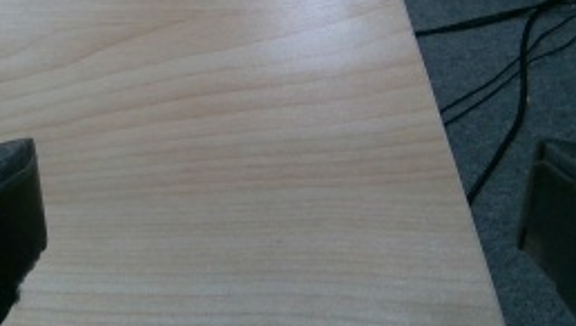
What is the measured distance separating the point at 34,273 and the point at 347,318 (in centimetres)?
8.3

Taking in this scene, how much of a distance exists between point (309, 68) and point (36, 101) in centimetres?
10.0

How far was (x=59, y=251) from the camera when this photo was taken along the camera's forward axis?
13.2cm

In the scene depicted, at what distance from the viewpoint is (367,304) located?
0.121 metres

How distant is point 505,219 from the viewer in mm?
878

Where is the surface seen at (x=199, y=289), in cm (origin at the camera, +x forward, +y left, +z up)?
(12.5, 2.3, -3.2)

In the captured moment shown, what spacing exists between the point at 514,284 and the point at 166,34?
2.555ft

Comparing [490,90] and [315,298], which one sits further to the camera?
[490,90]

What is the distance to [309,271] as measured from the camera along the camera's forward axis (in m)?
0.127

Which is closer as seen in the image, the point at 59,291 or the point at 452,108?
the point at 59,291

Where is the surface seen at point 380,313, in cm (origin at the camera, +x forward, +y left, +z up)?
(12.0, -2.1, -3.5)

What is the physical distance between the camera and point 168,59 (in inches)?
7.00

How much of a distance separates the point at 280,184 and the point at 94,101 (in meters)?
0.076

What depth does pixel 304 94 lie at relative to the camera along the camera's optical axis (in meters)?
0.163

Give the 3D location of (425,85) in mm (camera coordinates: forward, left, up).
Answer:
(163, -45, 26)

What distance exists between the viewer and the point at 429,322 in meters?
0.119

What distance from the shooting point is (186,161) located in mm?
149

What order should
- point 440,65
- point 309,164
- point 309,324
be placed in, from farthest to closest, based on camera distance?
point 440,65 > point 309,164 > point 309,324

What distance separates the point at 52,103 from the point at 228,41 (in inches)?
2.72

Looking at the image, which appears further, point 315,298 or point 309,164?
point 309,164

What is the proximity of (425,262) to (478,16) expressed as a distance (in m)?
1.226

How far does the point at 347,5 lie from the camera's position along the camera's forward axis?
192 mm

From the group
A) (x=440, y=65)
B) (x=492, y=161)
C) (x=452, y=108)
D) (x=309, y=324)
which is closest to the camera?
(x=309, y=324)
